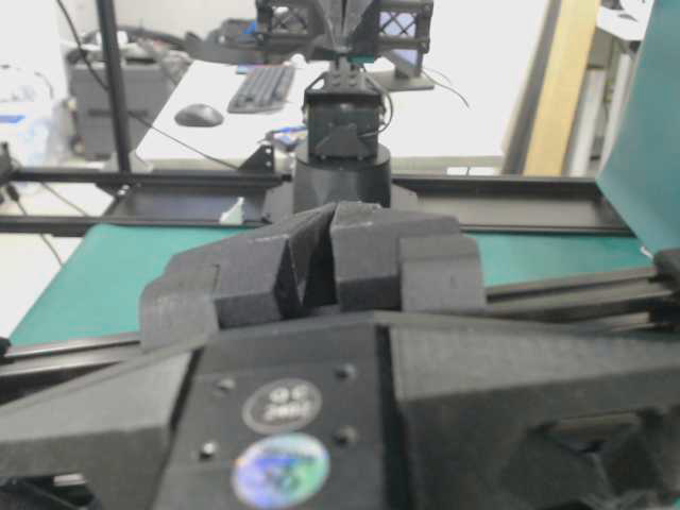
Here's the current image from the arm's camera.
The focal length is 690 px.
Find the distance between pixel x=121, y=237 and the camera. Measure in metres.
0.680

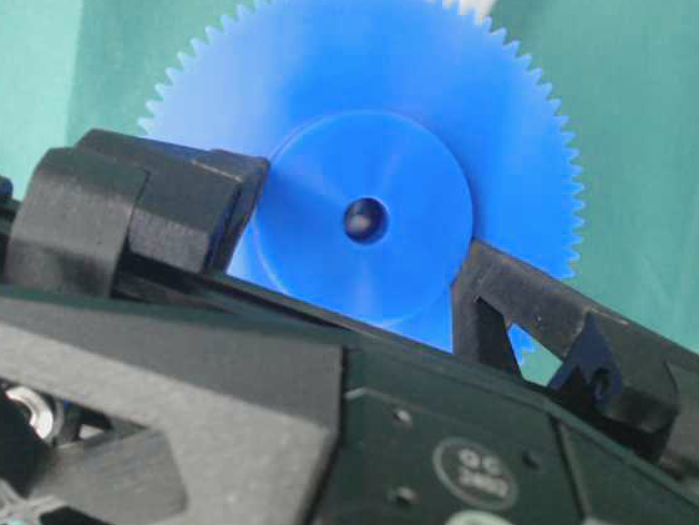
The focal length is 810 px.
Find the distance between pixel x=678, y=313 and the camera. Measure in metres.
0.296

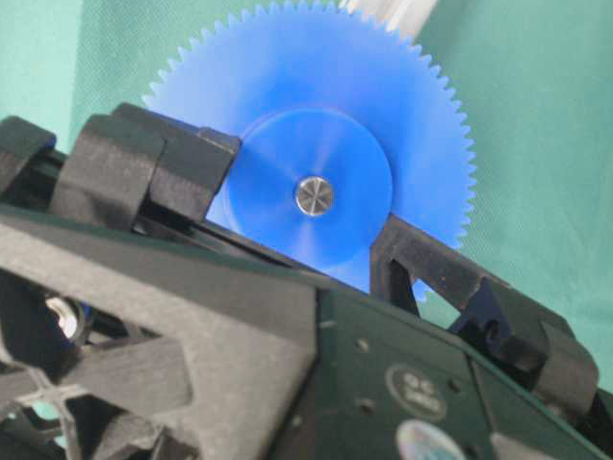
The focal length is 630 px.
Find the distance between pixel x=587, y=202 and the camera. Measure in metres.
0.256

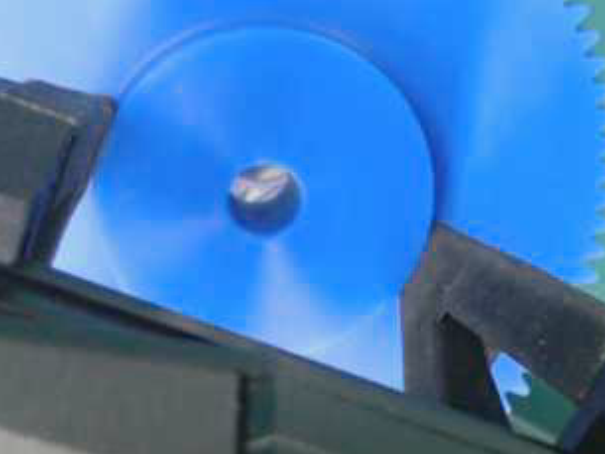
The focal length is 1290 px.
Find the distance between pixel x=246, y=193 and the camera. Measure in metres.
0.176

